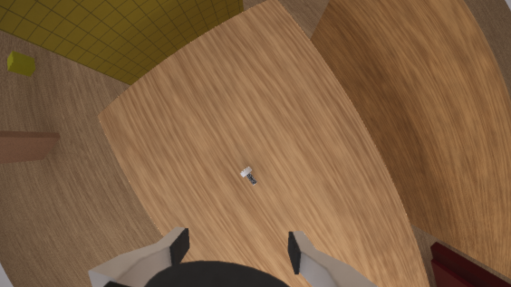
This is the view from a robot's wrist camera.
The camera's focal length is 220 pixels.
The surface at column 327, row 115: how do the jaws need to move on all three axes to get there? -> Right 159 mm; up 121 mm; forward 310 mm
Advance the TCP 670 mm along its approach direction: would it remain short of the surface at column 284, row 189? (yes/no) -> No
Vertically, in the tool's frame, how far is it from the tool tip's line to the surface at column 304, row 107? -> Up 137 mm
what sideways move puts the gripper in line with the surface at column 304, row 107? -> Right 111 mm
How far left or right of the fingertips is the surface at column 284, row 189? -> Right 69 mm
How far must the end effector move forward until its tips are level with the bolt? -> 298 mm
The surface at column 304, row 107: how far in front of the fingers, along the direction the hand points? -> 310 mm
